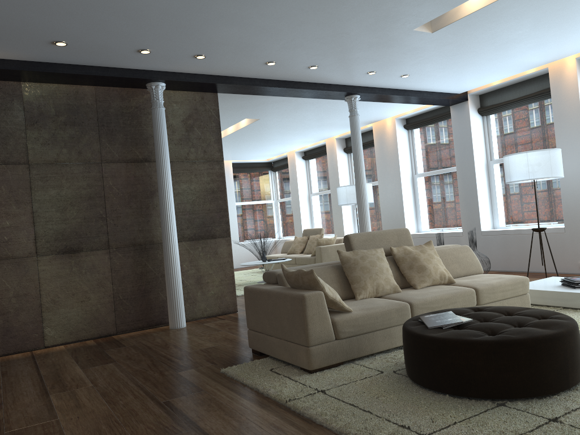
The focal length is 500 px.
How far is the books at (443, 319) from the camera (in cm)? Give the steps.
Opposite edges: (419, 319), (466, 320)
Actual size ~ 30.4 cm
Size in pixels = sqrt((466 - 419)**2 + (320 - 319)**2) = 47 px
Depth = focal length * actual size / size in pixels = 500 * 30.4 / 47 = 323.4 cm
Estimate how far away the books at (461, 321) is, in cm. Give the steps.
Opposite edges: (418, 320), (473, 320)
Actual size ~ 36.0 cm
Size in pixels = 473 - 418 = 55 px
Depth = focal length * actual size / size in pixels = 500 * 36.0 / 55 = 327.3 cm
